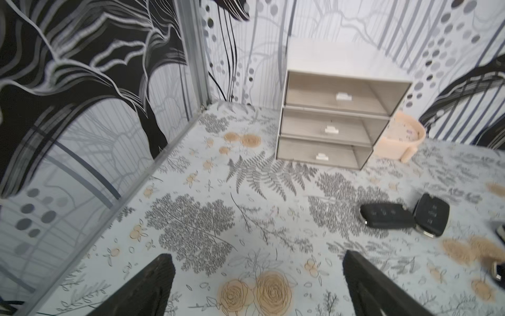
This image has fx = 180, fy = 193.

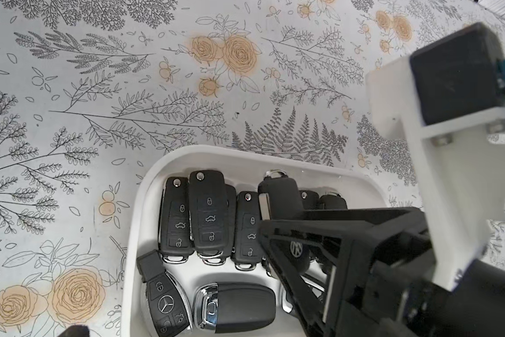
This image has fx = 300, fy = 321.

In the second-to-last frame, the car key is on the right.
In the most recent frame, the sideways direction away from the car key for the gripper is right.
